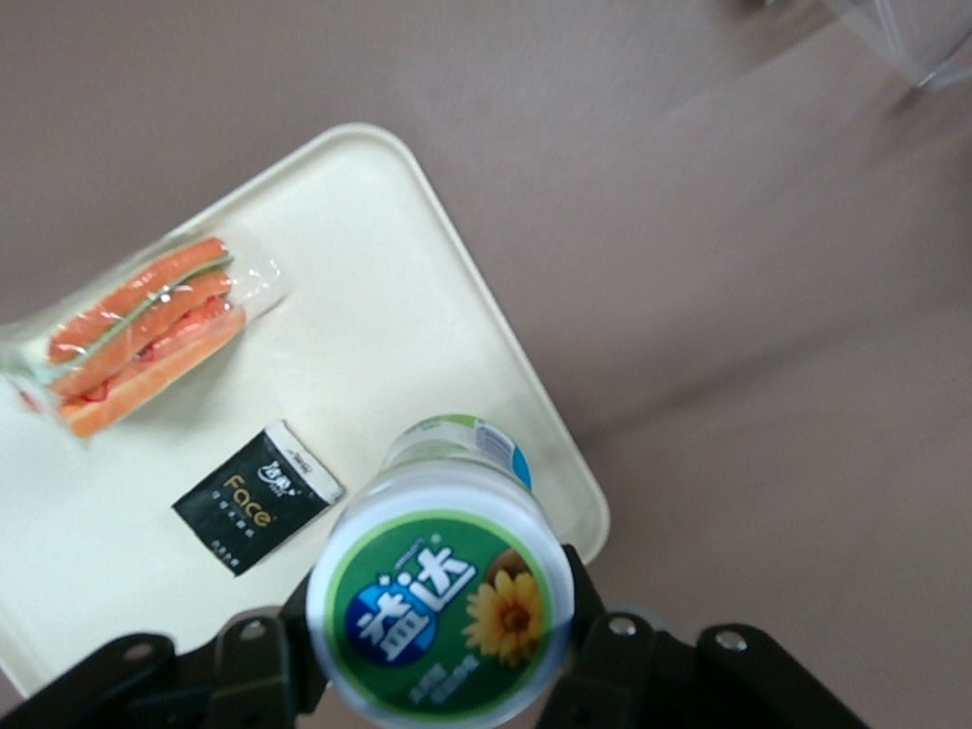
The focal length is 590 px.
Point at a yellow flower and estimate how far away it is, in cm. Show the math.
Location: (504, 611)
Opposite edges: (499, 659), (510, 579)
Apparent size = sqrt((510 - 499)^2 + (659 - 579)^2) = 81 px
Physical size: about 1.7 cm
Distance = focal length * physical size / apparent size = 590 * 1.7 / 81 = 12.4 cm
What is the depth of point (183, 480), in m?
0.342
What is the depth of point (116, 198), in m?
0.316
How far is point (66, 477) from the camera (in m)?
0.346
